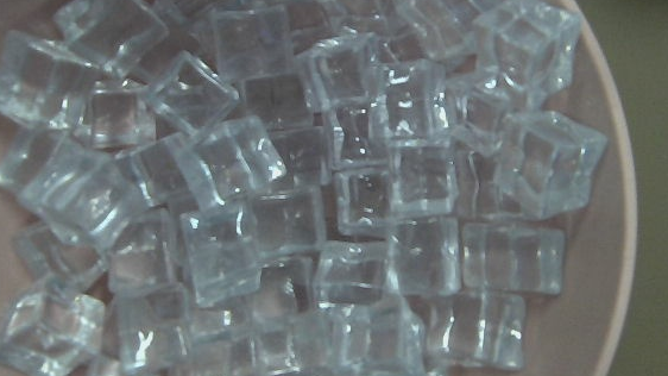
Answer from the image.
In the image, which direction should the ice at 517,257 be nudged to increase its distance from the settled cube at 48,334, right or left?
Right.
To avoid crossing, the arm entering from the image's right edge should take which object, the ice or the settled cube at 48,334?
The ice.
